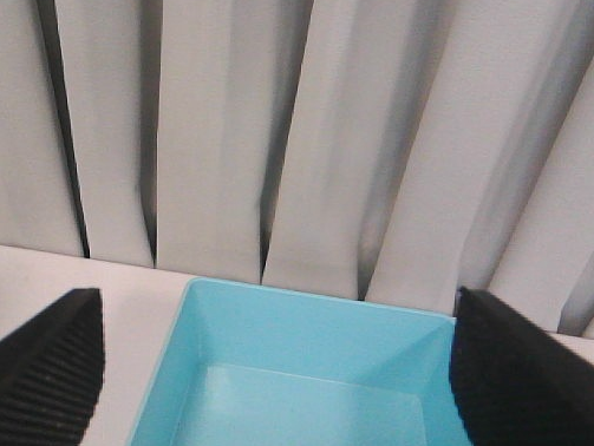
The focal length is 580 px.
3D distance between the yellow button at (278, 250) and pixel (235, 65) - no yellow button in view
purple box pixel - not in this picture
